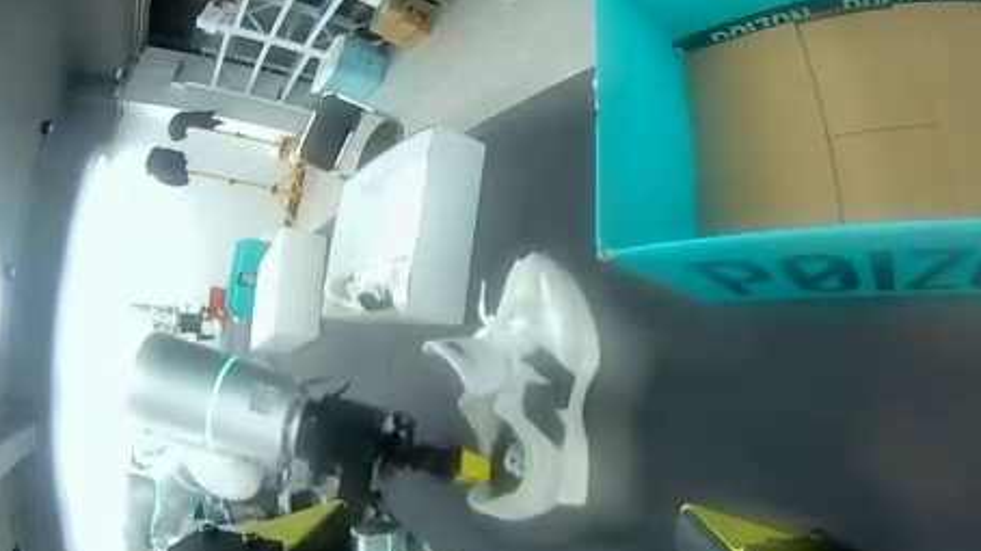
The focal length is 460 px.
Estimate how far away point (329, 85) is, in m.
3.108
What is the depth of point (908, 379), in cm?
25.0
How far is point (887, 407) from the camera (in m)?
0.262
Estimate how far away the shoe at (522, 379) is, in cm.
49.3
